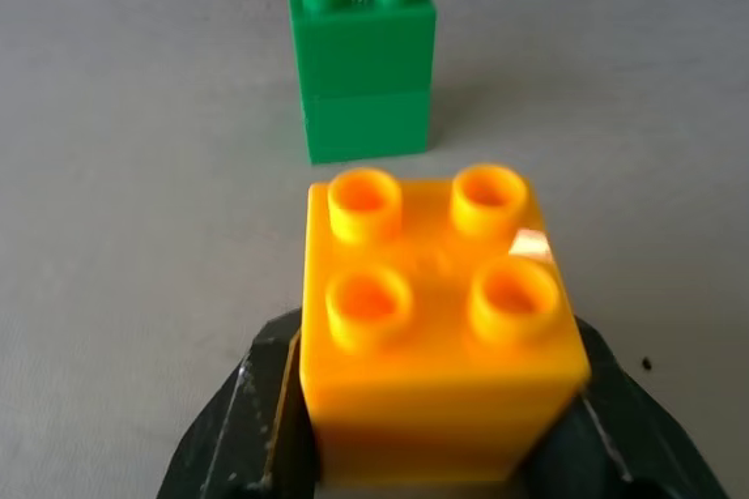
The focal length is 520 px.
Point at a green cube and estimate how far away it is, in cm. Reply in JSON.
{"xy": [362, 71], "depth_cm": 11.7}
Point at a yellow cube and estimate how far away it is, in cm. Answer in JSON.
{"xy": [434, 332], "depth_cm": 6.4}
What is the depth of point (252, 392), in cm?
6.8
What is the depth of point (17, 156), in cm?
14.3
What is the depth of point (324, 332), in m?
0.065
